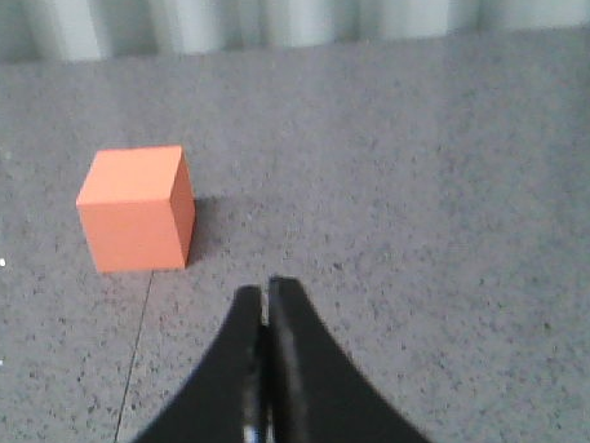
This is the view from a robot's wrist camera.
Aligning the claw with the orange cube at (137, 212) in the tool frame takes 8.1 cm left and 10.3 cm down.
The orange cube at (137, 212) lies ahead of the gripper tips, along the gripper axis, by 26.4 cm.
